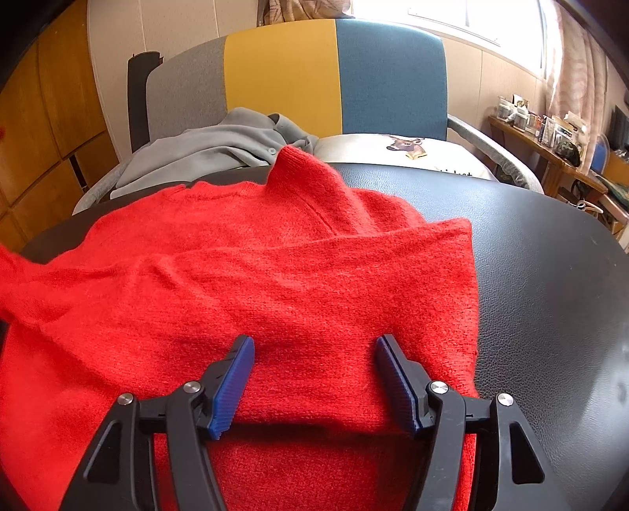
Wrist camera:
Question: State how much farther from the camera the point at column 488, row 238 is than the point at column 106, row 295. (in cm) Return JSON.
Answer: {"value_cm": 4}

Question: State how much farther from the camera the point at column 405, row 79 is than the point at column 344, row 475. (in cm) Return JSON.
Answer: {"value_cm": 48}

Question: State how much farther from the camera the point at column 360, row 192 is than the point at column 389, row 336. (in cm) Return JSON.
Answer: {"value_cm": 10}

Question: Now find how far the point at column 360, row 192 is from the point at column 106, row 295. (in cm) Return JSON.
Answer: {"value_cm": 24}

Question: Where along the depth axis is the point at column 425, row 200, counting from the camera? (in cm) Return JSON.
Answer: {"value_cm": 23}

